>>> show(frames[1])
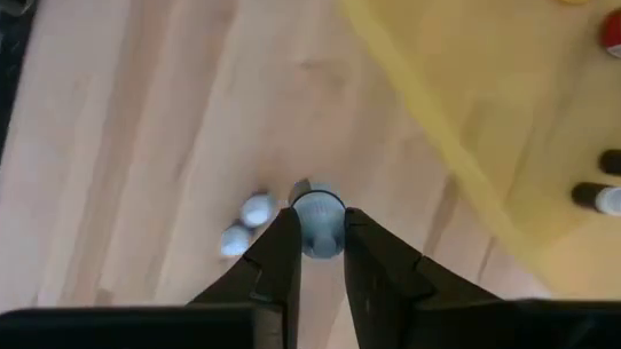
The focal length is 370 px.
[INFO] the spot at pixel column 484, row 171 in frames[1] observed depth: 10.5 in
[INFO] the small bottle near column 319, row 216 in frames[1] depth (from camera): 4.2 in
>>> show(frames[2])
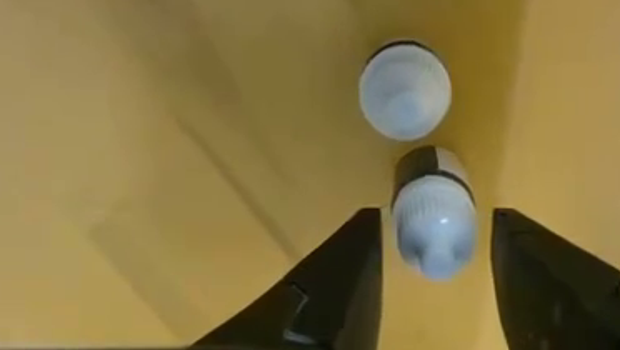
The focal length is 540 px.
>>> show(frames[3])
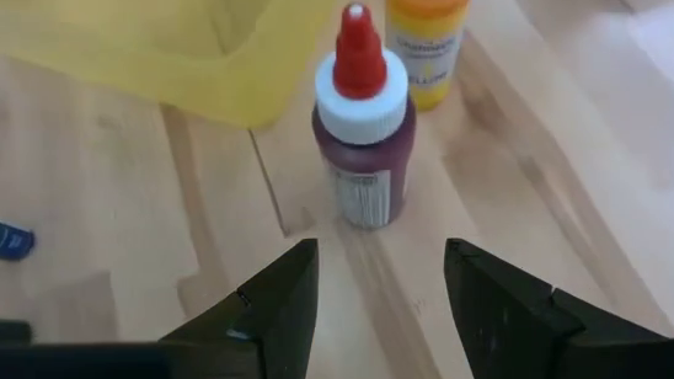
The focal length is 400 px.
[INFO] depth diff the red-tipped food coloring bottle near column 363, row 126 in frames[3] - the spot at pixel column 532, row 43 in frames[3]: -4.4 in
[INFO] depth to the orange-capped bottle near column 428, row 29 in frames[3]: 6.3 in
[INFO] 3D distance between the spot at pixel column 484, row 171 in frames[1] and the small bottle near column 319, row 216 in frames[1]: 7.9 in
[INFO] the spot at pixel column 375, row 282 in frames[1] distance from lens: 3.1 in
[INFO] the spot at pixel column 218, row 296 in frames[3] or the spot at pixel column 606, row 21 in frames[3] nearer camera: the spot at pixel column 218, row 296 in frames[3]
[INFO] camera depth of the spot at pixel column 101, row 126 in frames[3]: 9.3 in
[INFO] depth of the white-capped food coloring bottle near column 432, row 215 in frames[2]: 3.9 in
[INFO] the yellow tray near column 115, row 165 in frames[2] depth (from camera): 6.1 in
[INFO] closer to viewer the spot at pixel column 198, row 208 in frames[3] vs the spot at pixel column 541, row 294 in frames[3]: the spot at pixel column 541, row 294 in frames[3]
